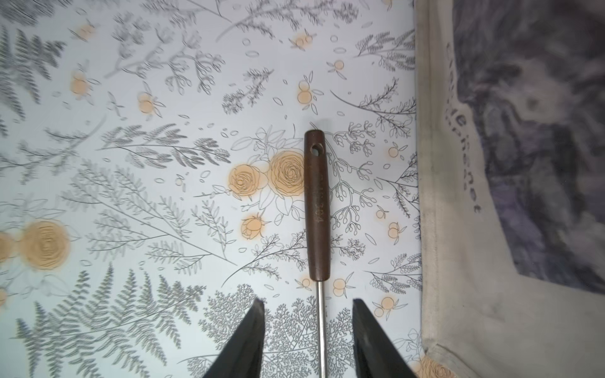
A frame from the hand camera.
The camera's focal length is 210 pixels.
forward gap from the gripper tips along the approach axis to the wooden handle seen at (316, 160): 4.1 inches
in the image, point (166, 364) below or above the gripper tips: below
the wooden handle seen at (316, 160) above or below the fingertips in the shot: above
